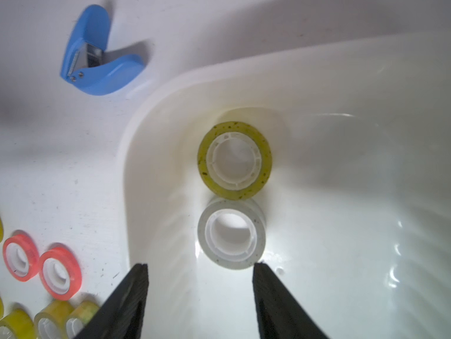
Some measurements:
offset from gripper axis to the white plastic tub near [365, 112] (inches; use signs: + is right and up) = [+3.8, +2.3]
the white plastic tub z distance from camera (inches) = 4.6
